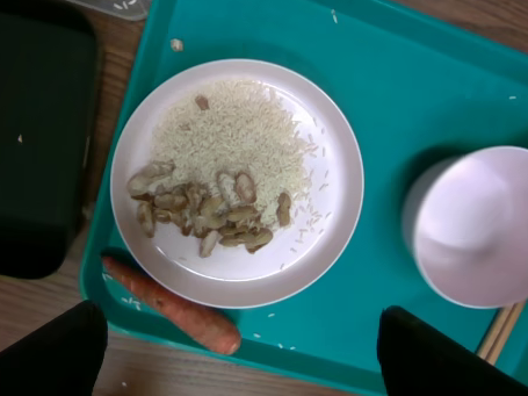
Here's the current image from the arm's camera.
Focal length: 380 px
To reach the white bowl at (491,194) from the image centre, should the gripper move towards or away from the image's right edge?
Towards
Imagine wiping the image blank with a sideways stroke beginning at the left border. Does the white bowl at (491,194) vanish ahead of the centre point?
No
